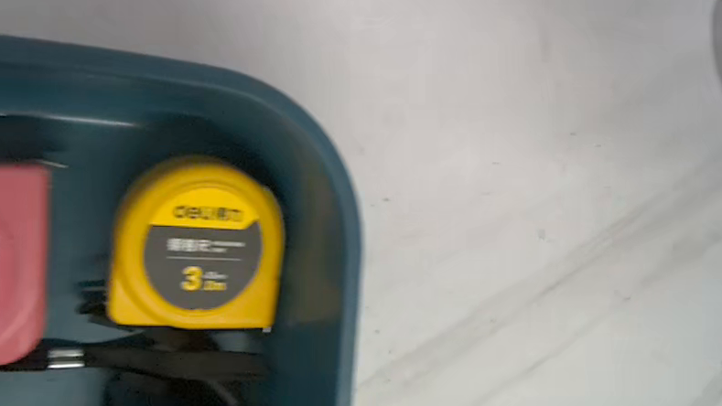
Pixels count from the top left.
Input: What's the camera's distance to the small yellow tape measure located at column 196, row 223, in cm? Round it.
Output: Depth: 20cm.
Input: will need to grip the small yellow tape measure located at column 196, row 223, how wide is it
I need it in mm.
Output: 55mm
